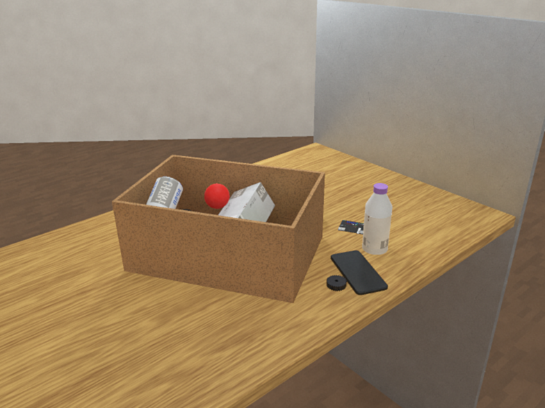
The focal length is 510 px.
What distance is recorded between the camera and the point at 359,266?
109.1 centimetres

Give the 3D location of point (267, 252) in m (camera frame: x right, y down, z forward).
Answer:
(-0.009, 0.093, 0.961)

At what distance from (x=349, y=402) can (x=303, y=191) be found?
3.533ft

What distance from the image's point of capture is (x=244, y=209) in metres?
1.069

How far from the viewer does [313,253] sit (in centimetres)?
112.9

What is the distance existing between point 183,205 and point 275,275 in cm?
41.2

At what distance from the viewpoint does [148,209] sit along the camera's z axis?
3.290 feet

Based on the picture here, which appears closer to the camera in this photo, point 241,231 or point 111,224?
point 241,231

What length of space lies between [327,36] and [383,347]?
110.3 cm

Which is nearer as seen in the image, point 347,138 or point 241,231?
point 241,231

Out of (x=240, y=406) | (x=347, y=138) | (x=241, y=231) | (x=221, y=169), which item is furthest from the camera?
(x=347, y=138)

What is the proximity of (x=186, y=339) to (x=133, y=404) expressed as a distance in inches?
6.12

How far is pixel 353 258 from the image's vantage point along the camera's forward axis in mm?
1120

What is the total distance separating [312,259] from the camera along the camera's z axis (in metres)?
1.130

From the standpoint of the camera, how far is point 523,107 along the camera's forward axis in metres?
1.195

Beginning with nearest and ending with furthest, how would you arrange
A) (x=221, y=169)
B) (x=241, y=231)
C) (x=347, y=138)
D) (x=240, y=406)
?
(x=240, y=406), (x=241, y=231), (x=221, y=169), (x=347, y=138)

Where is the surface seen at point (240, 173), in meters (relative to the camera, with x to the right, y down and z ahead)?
(-0.076, -0.073, 1.197)

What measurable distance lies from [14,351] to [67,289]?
181mm

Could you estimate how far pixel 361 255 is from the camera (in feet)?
3.704

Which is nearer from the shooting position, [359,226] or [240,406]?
[240,406]

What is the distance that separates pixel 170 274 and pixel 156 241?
0.081m

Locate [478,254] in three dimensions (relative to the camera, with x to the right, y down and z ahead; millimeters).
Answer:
(572, 140, 1414)

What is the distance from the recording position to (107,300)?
1010 mm
